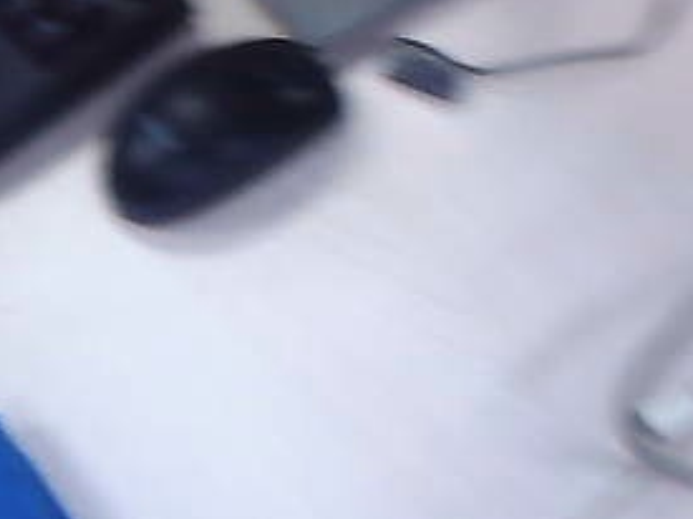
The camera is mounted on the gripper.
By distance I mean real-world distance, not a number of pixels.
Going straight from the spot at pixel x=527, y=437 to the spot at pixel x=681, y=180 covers 14.0 centimetres.
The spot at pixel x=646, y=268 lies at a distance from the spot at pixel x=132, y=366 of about 21.9 centimetres.
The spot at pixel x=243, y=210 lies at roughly 49.9 centimetres from the camera.
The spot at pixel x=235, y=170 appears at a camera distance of 48.0 centimetres.
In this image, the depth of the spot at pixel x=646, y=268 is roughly 48.3 centimetres.
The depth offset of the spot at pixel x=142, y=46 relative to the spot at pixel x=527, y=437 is 7.6 centimetres.
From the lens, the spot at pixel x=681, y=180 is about 50.3 centimetres away.
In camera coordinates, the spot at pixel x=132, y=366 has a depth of 46.7 centimetres.
